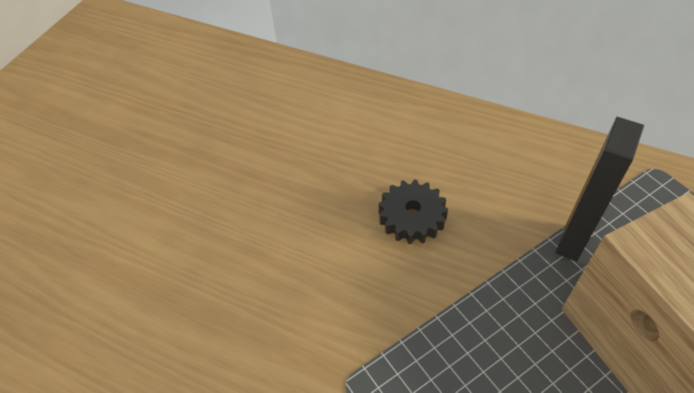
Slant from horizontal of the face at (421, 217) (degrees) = 0°
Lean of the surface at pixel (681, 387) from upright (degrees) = 0°
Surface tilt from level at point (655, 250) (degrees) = 0°
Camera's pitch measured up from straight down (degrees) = 37°
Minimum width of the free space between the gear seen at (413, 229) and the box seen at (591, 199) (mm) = 72mm
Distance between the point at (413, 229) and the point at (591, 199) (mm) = 109mm
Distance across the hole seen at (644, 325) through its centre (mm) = 17mm
